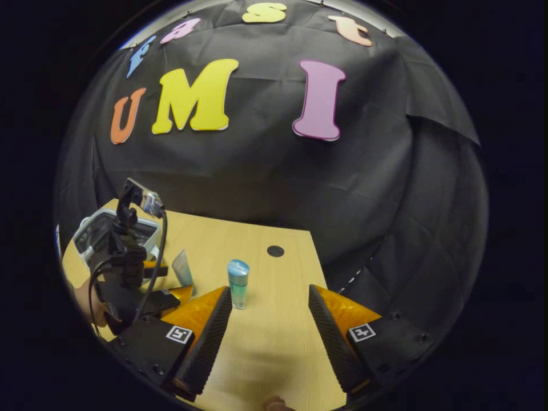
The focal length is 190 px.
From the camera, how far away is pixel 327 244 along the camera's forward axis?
82.1cm

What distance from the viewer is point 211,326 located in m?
0.079

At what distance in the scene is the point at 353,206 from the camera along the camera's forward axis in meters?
0.751

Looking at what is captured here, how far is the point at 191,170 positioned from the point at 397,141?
0.869 metres

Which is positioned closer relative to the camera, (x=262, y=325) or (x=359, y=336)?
(x=359, y=336)

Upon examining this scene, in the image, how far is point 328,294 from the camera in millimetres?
117

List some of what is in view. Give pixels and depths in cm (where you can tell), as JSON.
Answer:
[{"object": "tube", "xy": [183, 268]}, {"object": "suitcase", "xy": [102, 234]}, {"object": "bottle", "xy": [238, 283], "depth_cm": 29.1}]

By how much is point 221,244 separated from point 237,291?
0.310m

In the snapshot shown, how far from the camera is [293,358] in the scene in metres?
0.254

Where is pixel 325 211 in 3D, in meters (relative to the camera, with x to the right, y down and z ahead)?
(0.210, 0.024, 0.751)

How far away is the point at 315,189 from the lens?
0.709m

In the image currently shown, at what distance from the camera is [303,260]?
0.586 metres

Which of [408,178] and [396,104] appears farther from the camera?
[408,178]

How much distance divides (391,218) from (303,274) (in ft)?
1.899

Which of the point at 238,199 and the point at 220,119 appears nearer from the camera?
the point at 220,119

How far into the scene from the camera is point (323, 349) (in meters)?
0.279

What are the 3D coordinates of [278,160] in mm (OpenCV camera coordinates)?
(17, -183, 655)

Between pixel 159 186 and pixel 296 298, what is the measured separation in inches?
27.91
